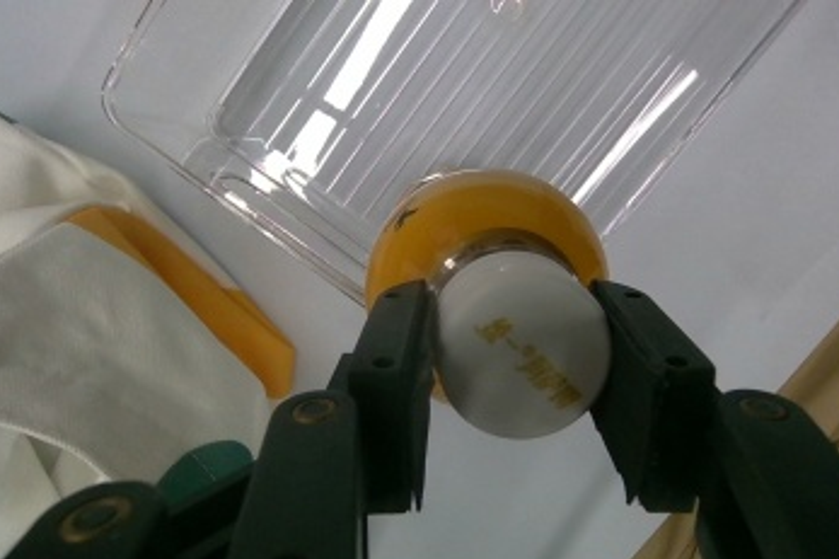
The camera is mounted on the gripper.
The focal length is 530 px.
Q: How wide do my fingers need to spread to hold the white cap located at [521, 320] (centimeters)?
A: 2.9 cm wide.
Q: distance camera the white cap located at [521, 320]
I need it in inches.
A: Close to 3.5 in.
